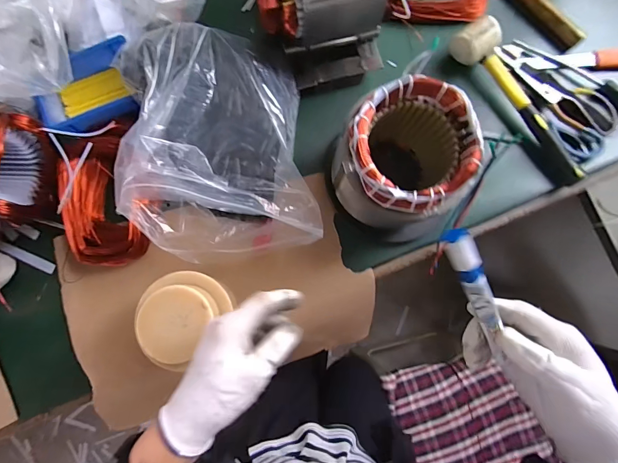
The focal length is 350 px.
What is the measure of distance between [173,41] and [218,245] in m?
0.278

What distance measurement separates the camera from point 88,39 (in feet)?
1.747

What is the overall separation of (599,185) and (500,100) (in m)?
0.364

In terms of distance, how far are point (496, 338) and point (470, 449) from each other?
67.4cm

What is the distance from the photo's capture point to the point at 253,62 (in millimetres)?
456

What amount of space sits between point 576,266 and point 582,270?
1.5cm

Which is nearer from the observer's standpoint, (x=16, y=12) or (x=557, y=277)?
(x=16, y=12)

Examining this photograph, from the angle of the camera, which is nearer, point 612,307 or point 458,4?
point 458,4

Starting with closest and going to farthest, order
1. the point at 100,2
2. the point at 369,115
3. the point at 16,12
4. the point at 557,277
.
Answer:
the point at 369,115 → the point at 16,12 → the point at 100,2 → the point at 557,277

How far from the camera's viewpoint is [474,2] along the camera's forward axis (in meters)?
0.560

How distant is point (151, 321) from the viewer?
1.245 ft

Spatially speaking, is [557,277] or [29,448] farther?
[29,448]

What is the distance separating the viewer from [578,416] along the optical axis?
250 mm

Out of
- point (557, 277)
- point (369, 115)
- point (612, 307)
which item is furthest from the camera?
point (557, 277)

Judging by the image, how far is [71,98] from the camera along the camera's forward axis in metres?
0.545

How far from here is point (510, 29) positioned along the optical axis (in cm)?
65.1

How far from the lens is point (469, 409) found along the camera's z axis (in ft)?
2.599

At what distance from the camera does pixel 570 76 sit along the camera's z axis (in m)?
0.582

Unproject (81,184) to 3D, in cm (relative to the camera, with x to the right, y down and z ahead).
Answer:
(-32.8, -6.7, 50.0)

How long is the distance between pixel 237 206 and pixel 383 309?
1105 mm

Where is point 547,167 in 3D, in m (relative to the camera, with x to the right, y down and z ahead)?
(0.370, -0.099, 0.549)

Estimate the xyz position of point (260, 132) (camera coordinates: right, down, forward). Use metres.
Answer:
(-0.067, -0.134, 0.477)

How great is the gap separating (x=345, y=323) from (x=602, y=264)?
2.036 feet
